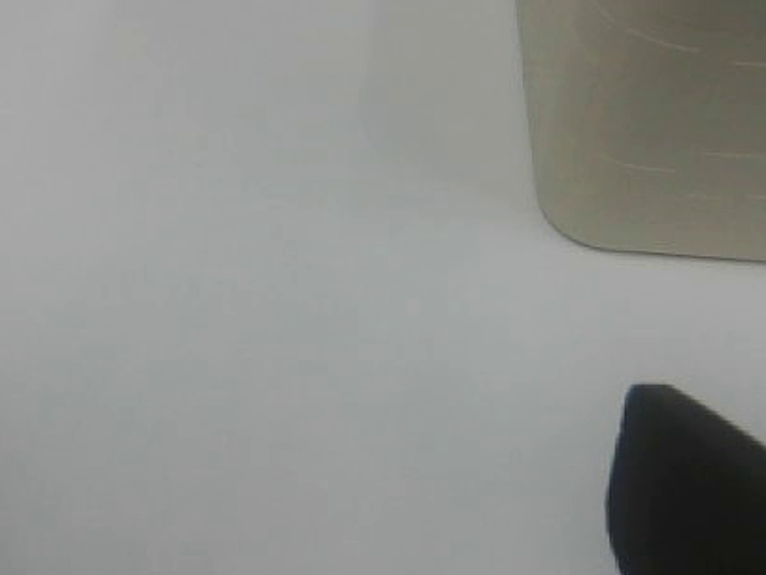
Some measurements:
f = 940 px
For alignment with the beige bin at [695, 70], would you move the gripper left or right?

Right

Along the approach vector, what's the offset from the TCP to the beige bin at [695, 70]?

9.4 in

